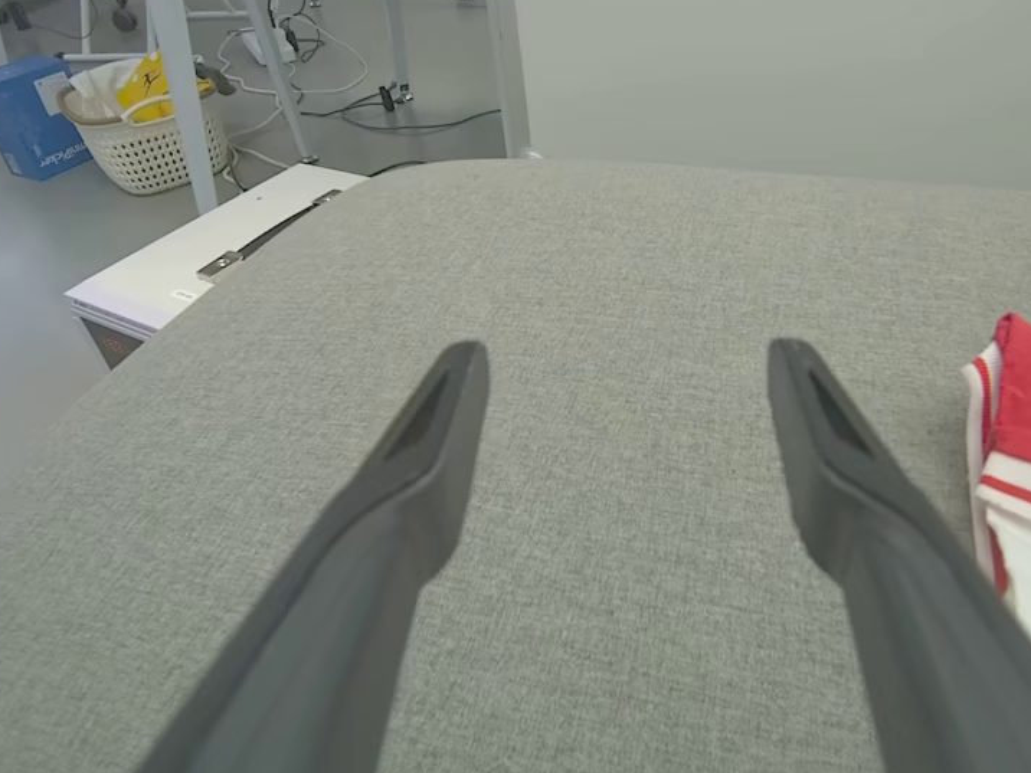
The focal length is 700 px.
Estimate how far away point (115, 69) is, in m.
1.370
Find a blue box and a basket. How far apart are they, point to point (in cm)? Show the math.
Blue box: pixel (20, 89), depth ≈ 131.9 cm
Basket: pixel (136, 150), depth ≈ 127.7 cm
Gap in the image plane ≈ 29.4 cm
Depth gap = 131.9 - 127.7 = 4.2 cm
Straight-line distance = √(gap in the image plane² + depth gap²) = √(29.4² + 4.2²) = 29.7 cm
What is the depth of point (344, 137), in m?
1.493
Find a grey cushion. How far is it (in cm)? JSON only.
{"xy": [629, 719], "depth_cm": 17.8}
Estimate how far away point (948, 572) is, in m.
0.066
